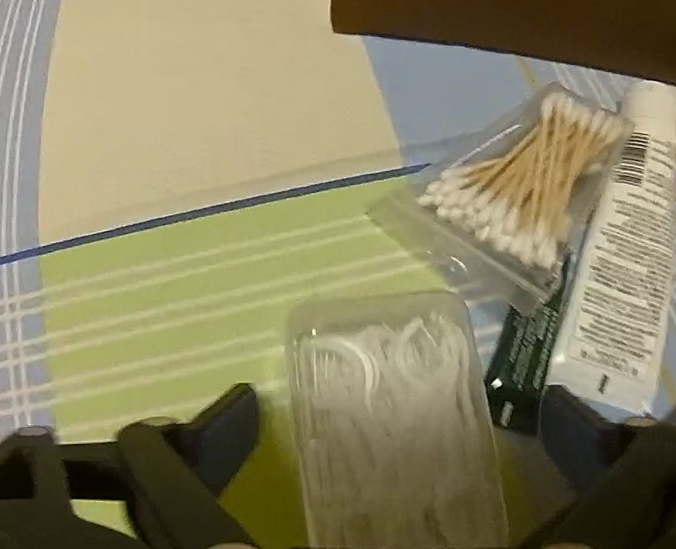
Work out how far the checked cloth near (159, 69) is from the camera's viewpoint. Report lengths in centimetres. Maybe 23.3 centimetres.
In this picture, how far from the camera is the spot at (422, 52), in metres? Its depth is about 0.243 metres.
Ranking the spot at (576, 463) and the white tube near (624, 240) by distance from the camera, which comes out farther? The white tube near (624, 240), by depth.
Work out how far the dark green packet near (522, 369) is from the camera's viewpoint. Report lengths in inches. Estimated at 7.3 inches.
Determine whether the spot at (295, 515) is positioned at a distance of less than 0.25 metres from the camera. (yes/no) yes
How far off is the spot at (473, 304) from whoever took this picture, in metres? Estimated at 0.202 metres.
